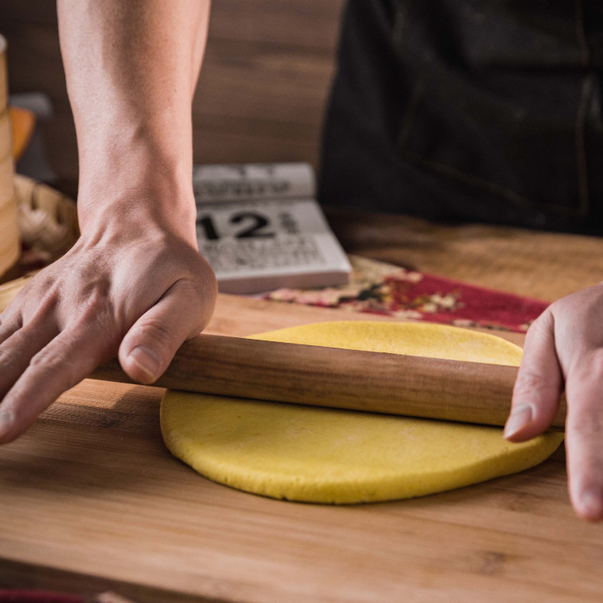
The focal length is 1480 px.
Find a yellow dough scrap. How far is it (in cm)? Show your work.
Pixel: (348, 436)
Opposite edges: (165, 440), (558, 436)
Size in pixels = √((558 - 165)² + (440 - 436)²) = 393 px
Actual size ≈ 19.4 cm
Depth = focal length · actual size / size in pixels = 1480 · 19.4 / 393 = 73.1 cm
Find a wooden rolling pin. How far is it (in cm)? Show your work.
Pixel: (336, 377)
Opposite edges: (103, 366), (562, 404)
Size in pixels = √((562 - 103)² + (404 - 366)²) = 461 px
Actual size ≈ 23.3 cm
Depth = focal length · actual size / size in pixels = 1480 · 23.3 / 461 = 74.8 cm
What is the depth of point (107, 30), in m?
0.85
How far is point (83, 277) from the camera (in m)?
0.76
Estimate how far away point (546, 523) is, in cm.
68.4
